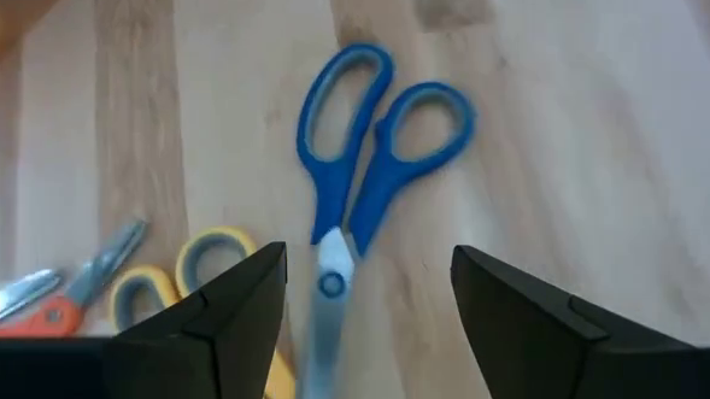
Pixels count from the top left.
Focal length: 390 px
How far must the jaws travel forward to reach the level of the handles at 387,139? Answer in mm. 87mm.
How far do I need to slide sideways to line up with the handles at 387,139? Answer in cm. Right 1.5cm.
